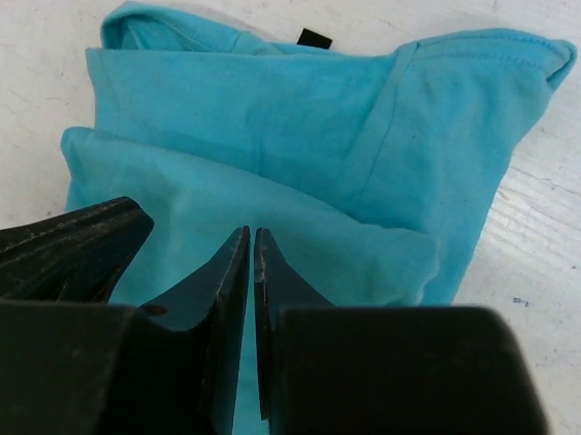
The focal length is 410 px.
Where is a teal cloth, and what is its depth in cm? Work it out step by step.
Position in the image: (369, 161)
Endpoints: (63, 148), (499, 179)
Apparent size = √((499 − 63)² + (179 − 148)²) = 437 px
Real size ≈ 20.5 cm
Distance from the camera = focal length × real size ÷ apparent size = 410 × 20.5 ÷ 437 = 19.2 cm
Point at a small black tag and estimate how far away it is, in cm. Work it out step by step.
Position in the image: (311, 38)
Endpoints: (300, 35), (328, 47)
Apparent size = √((328 − 300)² + (47 − 35)²) = 30 px
Real size ≈ 1.6 cm
Distance from the camera = focal length × real size ÷ apparent size = 410 × 1.6 ÷ 30 = 21.9 cm
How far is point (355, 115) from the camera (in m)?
0.193
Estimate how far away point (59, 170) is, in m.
0.251
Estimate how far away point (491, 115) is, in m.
0.160
